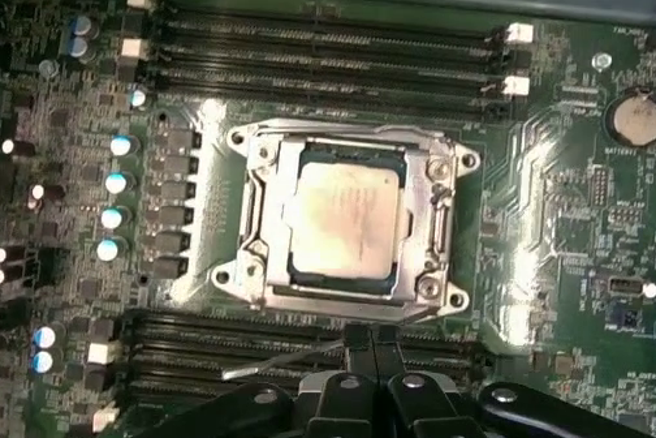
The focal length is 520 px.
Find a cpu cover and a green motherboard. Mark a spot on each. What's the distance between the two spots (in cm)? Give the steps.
Cpu cover: at (439, 209), depth: about 20.3 cm
Green motherboard: at (575, 170), depth: about 21.0 cm
Offset across the image: about 5.9 cm
Depth offset = 21.0 - 20.3 = 0.7 cm
Distance = sqrt(offset across the image^2 + depth offset^2) = sqrt(5.9^2 + 0.7^2) = 5.9 cm
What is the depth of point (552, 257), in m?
0.207
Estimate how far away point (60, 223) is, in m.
0.208
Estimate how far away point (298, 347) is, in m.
0.202
